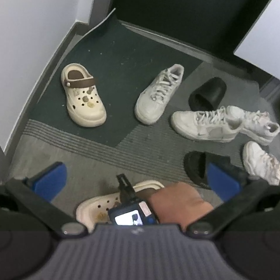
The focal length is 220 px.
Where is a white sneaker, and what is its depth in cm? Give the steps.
Pixel: (159, 94)
Edge pixels: (148, 86), (170, 99)
Span in pixels = sqrt((170 - 148)^2 + (99 - 86)^2) = 26 px
Actual span ≈ 9.3 cm
Distance from the camera = focal length * actual span / span in pixels = 220 * 9.3 / 26 = 78.7 cm
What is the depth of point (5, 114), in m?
0.458
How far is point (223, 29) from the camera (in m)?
1.026
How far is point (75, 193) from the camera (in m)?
0.552
